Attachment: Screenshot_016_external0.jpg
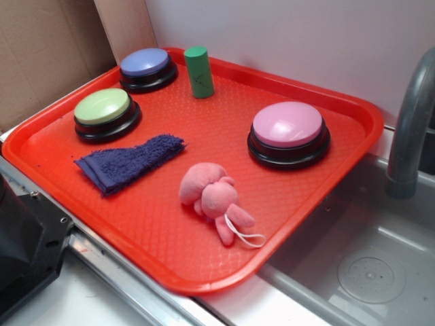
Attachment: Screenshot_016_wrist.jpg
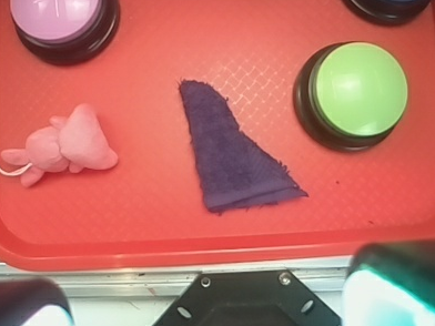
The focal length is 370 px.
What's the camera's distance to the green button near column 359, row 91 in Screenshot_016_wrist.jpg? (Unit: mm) 266 mm
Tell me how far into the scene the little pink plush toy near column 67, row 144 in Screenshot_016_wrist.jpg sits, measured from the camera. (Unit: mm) 256 mm
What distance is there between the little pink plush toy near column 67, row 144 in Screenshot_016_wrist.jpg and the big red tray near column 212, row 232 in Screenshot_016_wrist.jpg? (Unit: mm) 127 mm
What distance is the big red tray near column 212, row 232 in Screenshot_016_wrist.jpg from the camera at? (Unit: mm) 289 mm
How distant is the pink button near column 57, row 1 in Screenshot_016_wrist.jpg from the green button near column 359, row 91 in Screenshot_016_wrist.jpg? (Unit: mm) 233 mm
